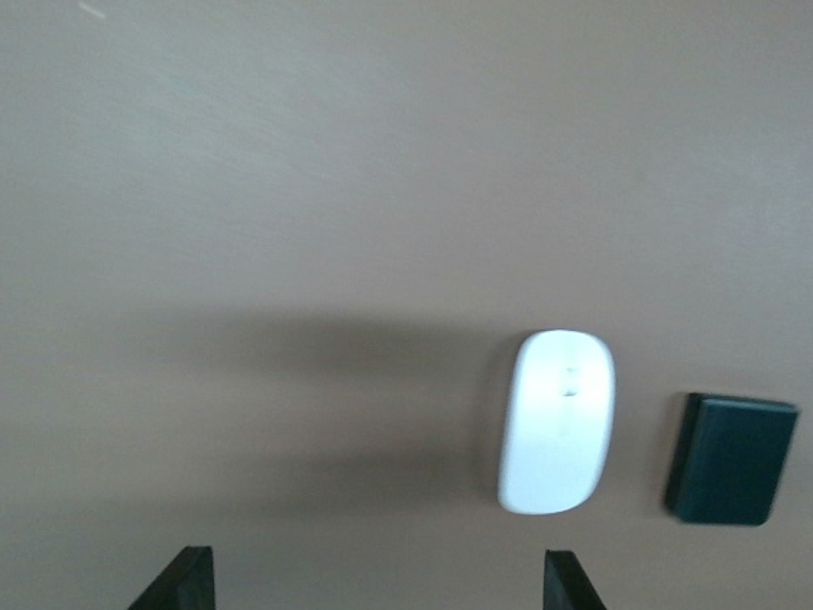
the white mouse est. width ... 60 millimetres
depth of the white mouse ... 311 millimetres
approx. length of the white mouse ... 110 millimetres
